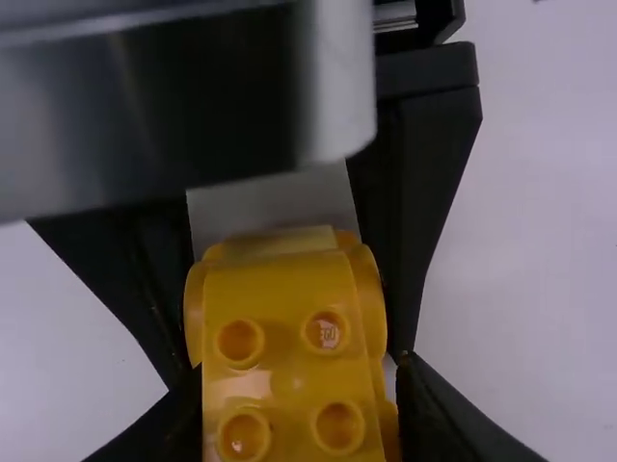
Relative to point 436,448, point 602,55 is further back by 12 cm.
The camera is separated from point 351,221 by 15 cm.
In this image, the depth of point 198,217 is roughly 15 cm.
